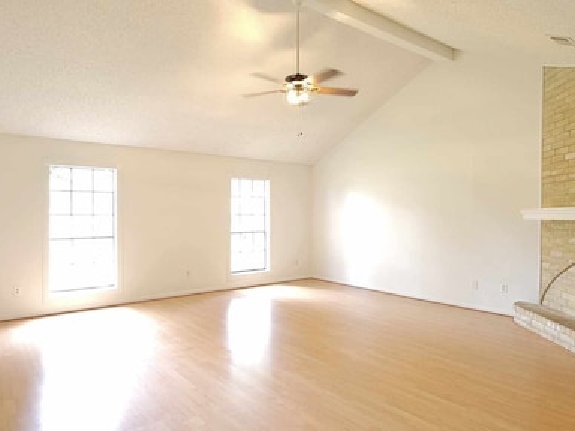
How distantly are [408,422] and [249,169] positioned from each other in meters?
5.85

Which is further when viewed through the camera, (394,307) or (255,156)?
(255,156)

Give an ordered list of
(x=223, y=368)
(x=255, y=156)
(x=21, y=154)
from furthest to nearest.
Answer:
(x=255, y=156) → (x=21, y=154) → (x=223, y=368)

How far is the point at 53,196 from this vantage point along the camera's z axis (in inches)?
232

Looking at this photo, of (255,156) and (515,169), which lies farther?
(255,156)

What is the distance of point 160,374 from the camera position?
3.61 m

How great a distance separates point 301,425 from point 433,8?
3.64 meters

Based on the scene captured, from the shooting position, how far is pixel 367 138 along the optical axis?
7647mm

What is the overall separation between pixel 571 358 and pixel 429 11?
3646 mm

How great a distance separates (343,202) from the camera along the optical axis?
8.24 metres

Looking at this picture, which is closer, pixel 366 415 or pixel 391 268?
pixel 366 415

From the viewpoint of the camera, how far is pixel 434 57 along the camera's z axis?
5620 millimetres

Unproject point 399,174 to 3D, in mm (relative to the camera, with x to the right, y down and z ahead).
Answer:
(1927, -712, 7116)

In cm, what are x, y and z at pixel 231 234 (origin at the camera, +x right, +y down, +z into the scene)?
(-107, 35, 781)

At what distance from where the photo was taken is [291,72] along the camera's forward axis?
5.61 metres

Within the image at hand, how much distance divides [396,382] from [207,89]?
422 centimetres

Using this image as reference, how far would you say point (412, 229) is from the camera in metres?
6.89

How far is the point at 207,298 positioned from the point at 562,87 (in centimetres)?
576

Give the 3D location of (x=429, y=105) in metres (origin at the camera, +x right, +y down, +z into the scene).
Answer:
(2.24, -1.74, 6.52)

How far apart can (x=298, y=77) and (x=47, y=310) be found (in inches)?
185

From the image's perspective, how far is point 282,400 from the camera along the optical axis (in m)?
3.14

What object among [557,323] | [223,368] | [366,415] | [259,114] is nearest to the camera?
[366,415]

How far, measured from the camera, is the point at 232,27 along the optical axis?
4.51 m
